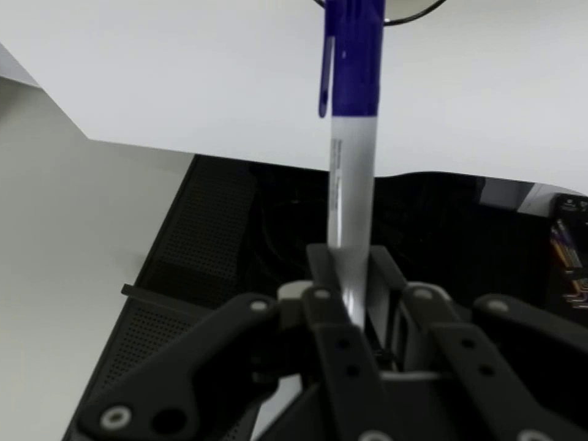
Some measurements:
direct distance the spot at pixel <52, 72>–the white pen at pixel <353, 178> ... 22.6 in
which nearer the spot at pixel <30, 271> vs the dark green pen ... No dark green pen in view
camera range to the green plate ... Not in frame
